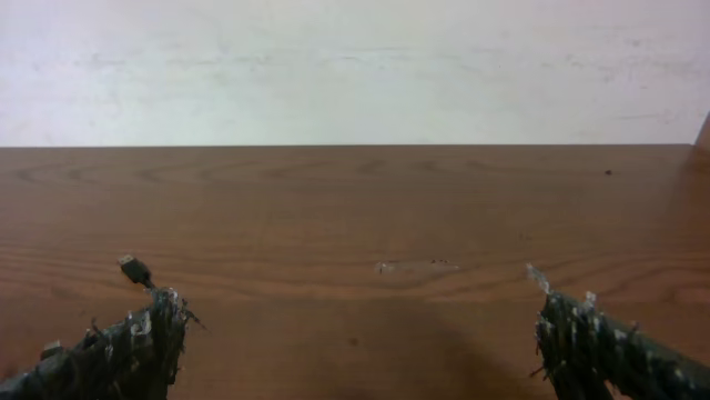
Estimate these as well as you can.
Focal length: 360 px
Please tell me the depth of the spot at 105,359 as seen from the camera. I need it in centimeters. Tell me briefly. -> Along the camera's viewing axis, the spot at 105,359 is 6.8 cm out.
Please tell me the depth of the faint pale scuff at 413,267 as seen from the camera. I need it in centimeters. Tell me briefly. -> Along the camera's viewing axis, the faint pale scuff at 413,267 is 36.1 cm out.
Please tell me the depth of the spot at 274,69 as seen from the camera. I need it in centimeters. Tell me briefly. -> Along the camera's viewing axis, the spot at 274,69 is 56.1 cm out.
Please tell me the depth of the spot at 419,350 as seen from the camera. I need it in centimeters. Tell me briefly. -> Along the camera's viewing axis, the spot at 419,350 is 28.0 cm out.
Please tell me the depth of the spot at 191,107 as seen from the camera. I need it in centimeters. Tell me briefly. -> Along the camera's viewing axis, the spot at 191,107 is 59.2 cm out.
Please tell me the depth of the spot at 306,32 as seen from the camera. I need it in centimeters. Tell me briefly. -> Along the camera's viewing axis, the spot at 306,32 is 53.3 cm out.
